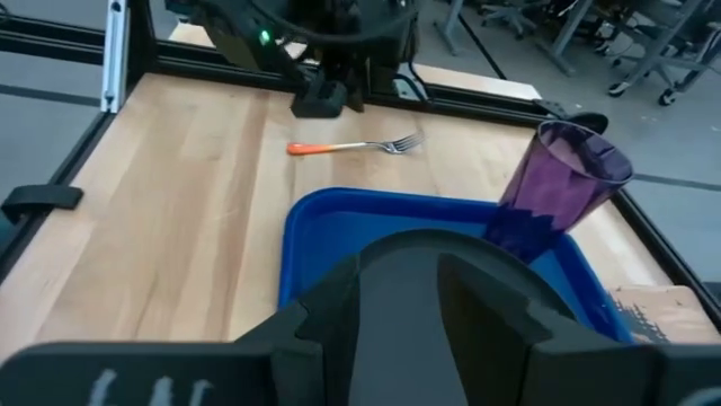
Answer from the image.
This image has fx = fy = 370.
How far should the hand move laterally to line up with the cup (mm)? -> right: 173 mm
How far must I translate sideways so my jaws align with the orange handle (mm)? -> left: 96 mm
What is the remaining forward travel for the fingers to reach the cup (mm)? -> 199 mm
Current distance from fingertips to the fork (mm)? -> 434 mm
The orange handle — how far ahead of the fingertips along the approach axis (mm)? -> 375 mm
